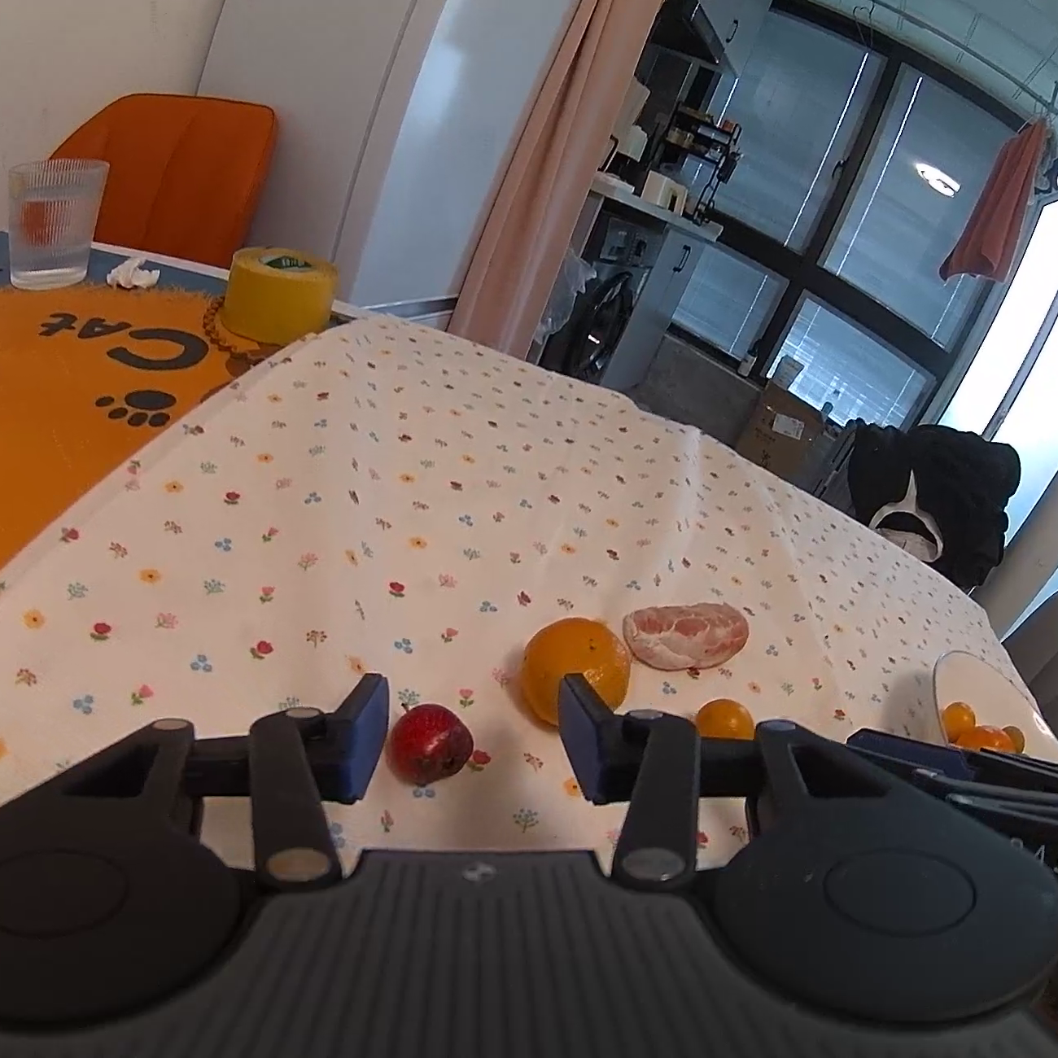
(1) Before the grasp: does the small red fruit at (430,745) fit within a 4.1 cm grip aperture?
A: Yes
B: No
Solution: A: Yes
